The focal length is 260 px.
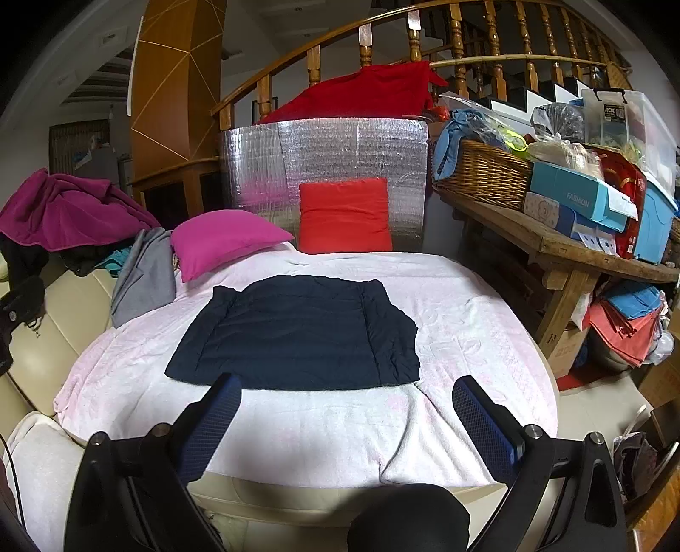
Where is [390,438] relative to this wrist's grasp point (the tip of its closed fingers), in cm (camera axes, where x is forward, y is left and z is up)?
(23.9, -7.4, -18.7)

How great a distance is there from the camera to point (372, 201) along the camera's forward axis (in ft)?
3.692

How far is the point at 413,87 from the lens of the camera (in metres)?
0.896

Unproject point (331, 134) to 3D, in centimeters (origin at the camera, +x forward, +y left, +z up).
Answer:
(104.3, 5.4, 75.6)

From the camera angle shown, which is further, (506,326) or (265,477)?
(506,326)

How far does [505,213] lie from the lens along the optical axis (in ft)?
2.121

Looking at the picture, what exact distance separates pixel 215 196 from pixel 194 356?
1.007m

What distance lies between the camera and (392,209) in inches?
47.72

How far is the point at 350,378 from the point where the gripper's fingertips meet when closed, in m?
0.327

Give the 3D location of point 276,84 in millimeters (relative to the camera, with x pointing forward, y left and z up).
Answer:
(3037, 1057, 3395)

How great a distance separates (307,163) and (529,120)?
131.0cm

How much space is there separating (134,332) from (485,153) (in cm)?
124.7

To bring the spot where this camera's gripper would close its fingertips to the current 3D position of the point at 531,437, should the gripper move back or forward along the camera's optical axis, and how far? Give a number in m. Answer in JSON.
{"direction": "back", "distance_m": 0.069}

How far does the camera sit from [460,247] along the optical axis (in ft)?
4.228

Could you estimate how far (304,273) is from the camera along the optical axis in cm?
88.4

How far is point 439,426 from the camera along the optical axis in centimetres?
37.3

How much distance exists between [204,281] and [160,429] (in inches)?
34.62

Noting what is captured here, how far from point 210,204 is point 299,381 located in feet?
3.544

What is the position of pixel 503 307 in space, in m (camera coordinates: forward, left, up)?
(0.689, -0.485, -0.029)

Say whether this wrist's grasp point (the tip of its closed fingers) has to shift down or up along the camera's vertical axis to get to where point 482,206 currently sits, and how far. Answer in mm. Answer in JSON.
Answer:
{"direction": "up", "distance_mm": 334}

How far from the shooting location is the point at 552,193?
0.559 metres

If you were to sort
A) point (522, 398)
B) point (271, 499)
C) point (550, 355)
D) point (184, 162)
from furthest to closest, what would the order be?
point (184, 162) → point (550, 355) → point (522, 398) → point (271, 499)

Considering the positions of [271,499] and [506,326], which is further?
[506,326]

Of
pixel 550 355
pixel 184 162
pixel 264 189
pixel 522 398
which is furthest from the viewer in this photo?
pixel 264 189

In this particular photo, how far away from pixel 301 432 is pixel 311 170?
113.2 centimetres

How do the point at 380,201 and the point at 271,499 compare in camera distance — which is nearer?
the point at 271,499

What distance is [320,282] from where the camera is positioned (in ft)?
2.083
